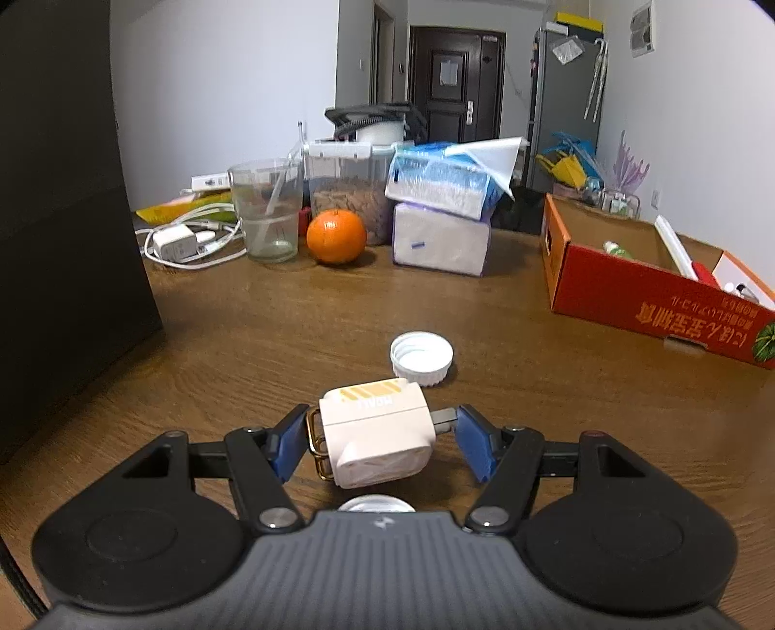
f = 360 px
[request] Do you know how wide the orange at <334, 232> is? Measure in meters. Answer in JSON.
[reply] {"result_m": 0.063}
